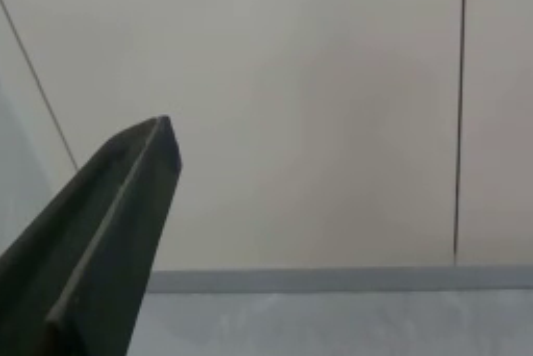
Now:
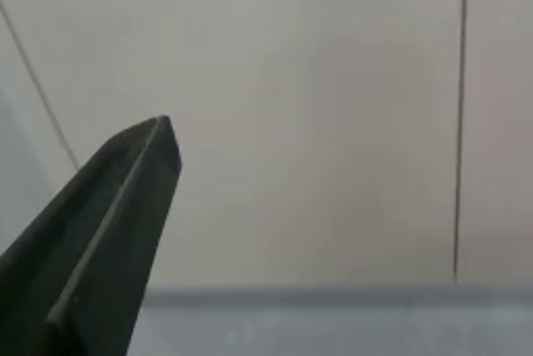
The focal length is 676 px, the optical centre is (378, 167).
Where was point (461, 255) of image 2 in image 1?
[462, 234]
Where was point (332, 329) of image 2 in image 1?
[330, 314]
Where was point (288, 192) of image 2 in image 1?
[284, 168]
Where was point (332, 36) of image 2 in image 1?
[328, 1]
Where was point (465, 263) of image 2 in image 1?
[466, 243]
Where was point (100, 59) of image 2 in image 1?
[90, 26]
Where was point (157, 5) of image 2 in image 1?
out of view
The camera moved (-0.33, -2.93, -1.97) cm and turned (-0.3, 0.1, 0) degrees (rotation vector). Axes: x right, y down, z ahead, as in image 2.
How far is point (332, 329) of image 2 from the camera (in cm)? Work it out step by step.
Same point in image 1: (330, 314)
Lens distortion: small
Corrected for the turn = (330, 314) rotated by (0.3, -0.1, 0) degrees = (329, 310)
Disparity in y = 310 - 329 = -19 px
Pixels from centre = 310 - 167 = 143 px
Depth = (focal length · move down - pixels from centre · move ahead) / disparity = (676 · (-2.93) - 143 · (-1.97)) / (-19) = (-1980.68 - (-281.71)) / (-19) = -1698.97 / (-19) = 89.4 cm
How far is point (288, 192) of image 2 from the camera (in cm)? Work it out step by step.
Same point in image 1: (284, 168)
Lens distortion: small
Corrected for the turn = (284, 168) rotated by (0.3, -0.1, 0) degrees = (283, 164)
Disparity in y = 164 - 192 = -28 px
Pixels from centre = 164 - 167 = -3 px
Depth = (focal length · move down - pixels from centre · move ahead) / disparity = (676 · (-2.93) - (-3) · (-1.97)) / (-28) = (-1980.68 - 5.91) / (-28) = -1986.59 / (-28) = 70.9 cm
